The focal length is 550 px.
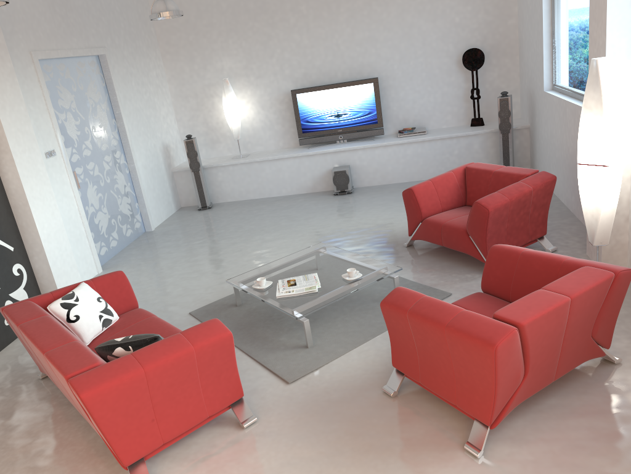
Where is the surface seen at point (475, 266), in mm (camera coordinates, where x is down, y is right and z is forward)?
(275, 1500, 5126)

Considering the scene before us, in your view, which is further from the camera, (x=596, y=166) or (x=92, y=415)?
(x=596, y=166)

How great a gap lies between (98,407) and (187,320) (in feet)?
7.11

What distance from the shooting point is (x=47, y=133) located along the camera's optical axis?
19.3 feet

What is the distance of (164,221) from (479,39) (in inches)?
214

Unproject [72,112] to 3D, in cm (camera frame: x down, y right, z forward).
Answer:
(-148, -290, 651)

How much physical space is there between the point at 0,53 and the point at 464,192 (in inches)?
184

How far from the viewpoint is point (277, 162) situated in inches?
337

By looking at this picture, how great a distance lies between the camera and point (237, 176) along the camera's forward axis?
873cm

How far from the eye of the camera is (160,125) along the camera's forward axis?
858cm

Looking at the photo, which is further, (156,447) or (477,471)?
(156,447)

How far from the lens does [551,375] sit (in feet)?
10.1

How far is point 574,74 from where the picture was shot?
5962mm

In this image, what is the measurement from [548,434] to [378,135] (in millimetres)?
6187

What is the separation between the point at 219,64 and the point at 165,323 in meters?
5.79

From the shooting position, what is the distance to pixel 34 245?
537 cm

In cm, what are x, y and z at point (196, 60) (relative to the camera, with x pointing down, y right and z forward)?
(-283, -191, 878)

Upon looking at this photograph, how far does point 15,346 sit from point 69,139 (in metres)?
2.56

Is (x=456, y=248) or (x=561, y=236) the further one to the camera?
(x=561, y=236)

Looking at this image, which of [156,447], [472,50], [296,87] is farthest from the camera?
[296,87]

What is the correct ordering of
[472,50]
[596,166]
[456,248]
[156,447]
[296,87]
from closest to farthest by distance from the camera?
[156,447] < [596,166] < [456,248] < [472,50] < [296,87]

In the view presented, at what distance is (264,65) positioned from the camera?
8.66m

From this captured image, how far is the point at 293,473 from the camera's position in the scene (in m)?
2.98
